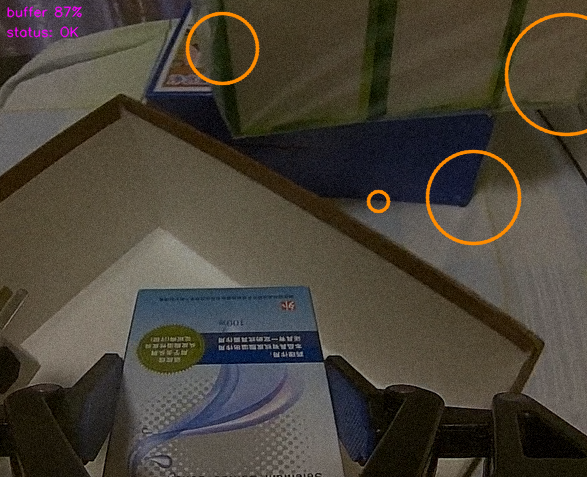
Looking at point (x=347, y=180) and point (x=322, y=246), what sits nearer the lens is point (x=322, y=246).
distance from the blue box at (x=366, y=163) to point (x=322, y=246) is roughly 5 in
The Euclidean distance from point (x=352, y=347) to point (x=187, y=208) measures 5 in.
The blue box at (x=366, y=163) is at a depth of 13 in.
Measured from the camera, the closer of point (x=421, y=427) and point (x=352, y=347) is point (x=421, y=427).
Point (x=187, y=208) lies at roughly 12 in from the camera.
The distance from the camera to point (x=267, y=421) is 5 in.
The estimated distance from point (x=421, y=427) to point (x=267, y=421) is 2 in.
